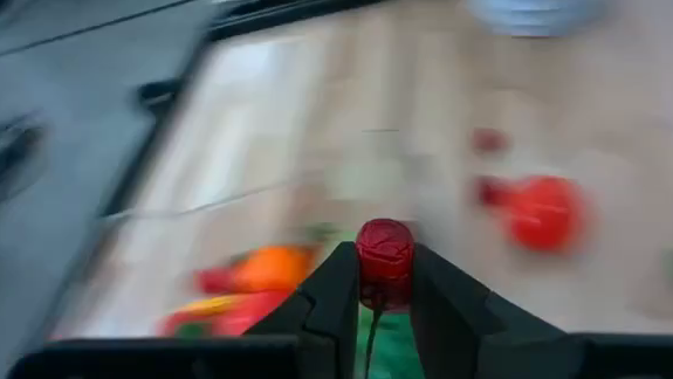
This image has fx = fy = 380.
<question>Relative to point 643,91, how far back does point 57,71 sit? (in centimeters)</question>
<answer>~288.1 cm.</answer>
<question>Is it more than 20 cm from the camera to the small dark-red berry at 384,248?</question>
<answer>No.</answer>
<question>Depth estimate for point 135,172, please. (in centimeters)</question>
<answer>~48.3 cm.</answer>
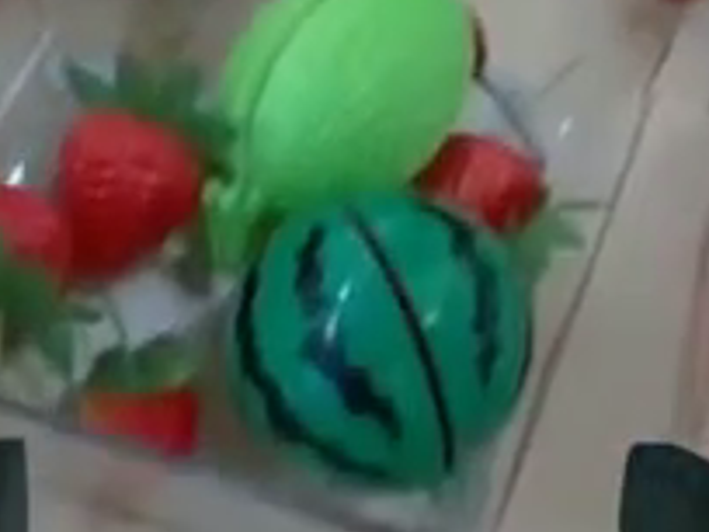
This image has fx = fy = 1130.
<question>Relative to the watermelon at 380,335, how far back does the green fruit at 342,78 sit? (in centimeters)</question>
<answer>~3.6 cm.</answer>
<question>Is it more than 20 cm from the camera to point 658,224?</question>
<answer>Yes.</answer>
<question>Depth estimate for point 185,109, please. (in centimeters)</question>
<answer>~24.3 cm.</answer>
